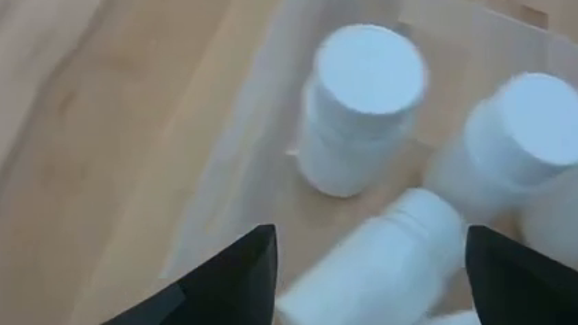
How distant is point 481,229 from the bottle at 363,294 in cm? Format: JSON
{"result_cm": 6.0}

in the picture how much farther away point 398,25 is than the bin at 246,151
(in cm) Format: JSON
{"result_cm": 3.6}

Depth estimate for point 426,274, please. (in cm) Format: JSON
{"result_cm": 15.5}

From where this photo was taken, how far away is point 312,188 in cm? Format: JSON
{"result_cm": 20.7}

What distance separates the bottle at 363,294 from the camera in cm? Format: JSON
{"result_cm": 14.7}

